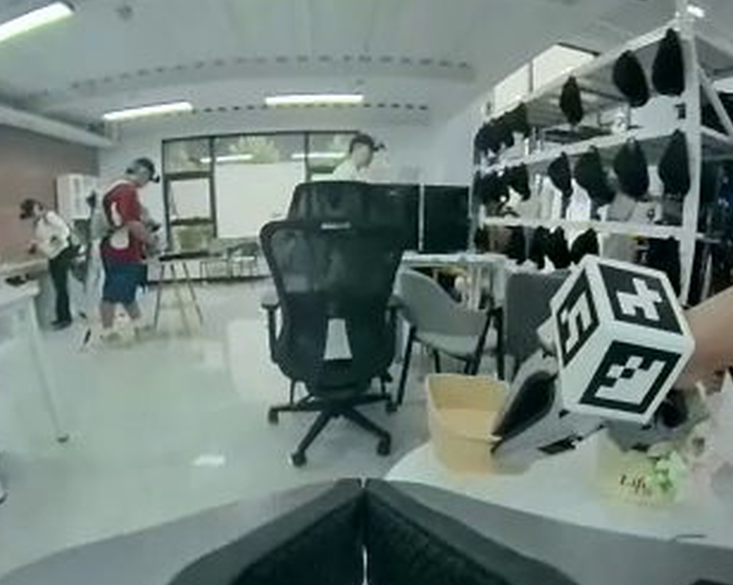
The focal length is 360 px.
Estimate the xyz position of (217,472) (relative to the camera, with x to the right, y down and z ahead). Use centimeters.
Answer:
(-67.7, 82.2, 146.3)

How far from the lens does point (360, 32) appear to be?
323.1 centimetres

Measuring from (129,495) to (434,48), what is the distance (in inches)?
183.65

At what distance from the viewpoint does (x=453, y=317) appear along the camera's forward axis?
1.634 metres

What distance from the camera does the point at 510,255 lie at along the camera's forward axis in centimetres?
268.3

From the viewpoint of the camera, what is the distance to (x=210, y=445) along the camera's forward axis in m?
1.657

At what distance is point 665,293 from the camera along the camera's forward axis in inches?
7.88

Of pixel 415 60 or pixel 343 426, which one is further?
pixel 415 60

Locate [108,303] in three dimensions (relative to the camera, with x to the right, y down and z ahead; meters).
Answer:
(-2.317, 0.089, 2.808)

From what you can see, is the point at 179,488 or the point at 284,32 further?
the point at 284,32

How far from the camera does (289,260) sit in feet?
4.256

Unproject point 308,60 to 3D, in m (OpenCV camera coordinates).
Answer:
(-0.695, -2.823, 3.898)

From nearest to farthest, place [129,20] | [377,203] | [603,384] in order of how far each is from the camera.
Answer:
[603,384]
[377,203]
[129,20]

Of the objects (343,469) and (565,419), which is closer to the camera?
(565,419)

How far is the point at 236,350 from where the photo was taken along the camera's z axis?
9.590ft

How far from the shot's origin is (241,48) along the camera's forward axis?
342.8 cm

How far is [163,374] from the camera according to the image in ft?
7.982

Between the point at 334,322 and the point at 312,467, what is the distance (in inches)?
27.75

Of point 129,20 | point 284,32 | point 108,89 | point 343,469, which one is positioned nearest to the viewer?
point 343,469

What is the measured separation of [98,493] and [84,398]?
3.525 feet

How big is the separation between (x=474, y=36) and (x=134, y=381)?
4438mm

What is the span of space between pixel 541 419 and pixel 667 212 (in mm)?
1627

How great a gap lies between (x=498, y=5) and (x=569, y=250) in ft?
7.827
